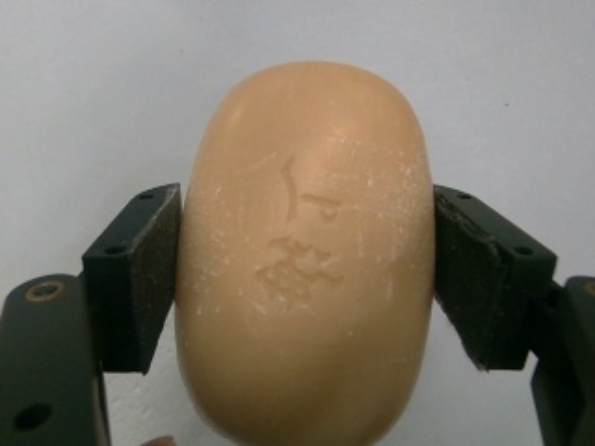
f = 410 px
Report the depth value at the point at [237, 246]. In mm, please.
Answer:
Looks like 81 millimetres.
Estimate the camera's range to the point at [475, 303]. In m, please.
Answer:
About 0.082 metres from the camera.
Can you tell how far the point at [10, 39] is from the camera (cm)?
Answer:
18.3 centimetres.
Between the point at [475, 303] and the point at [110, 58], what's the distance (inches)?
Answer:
About 7.2 inches.
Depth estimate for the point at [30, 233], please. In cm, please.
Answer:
It's 16.2 centimetres away.
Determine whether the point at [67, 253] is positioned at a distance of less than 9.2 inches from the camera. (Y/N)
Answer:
Y.
